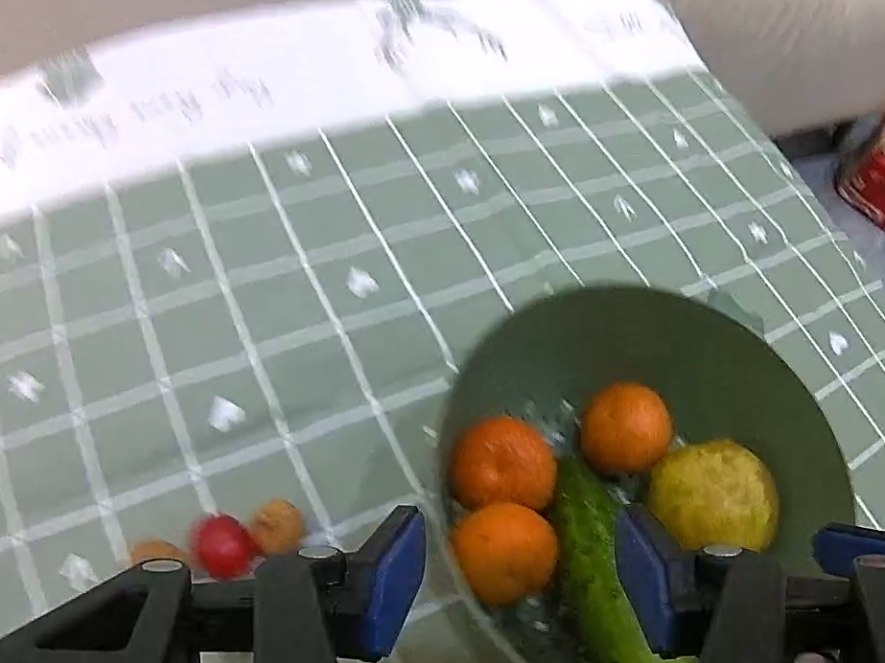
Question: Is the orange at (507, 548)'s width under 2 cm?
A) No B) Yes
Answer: A) No

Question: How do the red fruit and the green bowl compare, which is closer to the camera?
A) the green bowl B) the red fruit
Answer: B) the red fruit

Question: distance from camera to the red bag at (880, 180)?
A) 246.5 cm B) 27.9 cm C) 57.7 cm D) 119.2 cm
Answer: D) 119.2 cm

